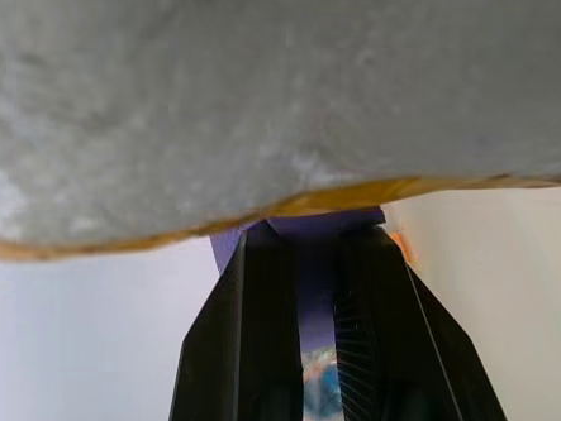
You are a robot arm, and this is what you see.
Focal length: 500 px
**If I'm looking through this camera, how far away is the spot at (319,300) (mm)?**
Looks like 88 mm.

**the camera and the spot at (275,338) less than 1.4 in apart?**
no

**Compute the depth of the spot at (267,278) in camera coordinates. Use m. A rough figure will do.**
The spot at (267,278) sits about 0.07 m away.

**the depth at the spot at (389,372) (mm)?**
Looks like 63 mm.

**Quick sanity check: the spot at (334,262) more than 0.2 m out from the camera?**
no

